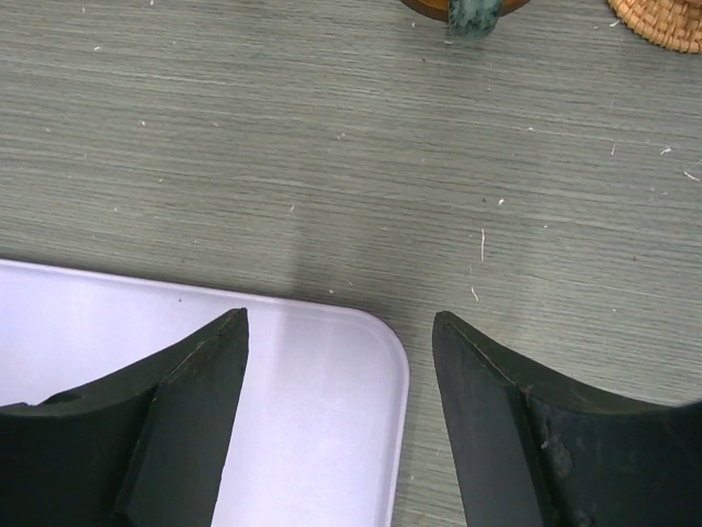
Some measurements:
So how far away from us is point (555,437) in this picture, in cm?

I'd say 6.3 cm.

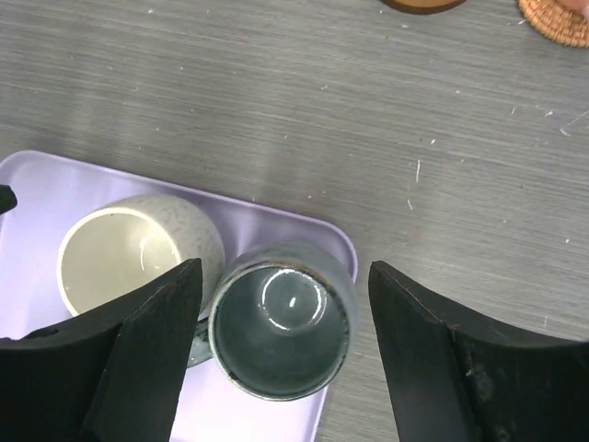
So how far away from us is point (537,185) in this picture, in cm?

I'd say 26.8 cm.

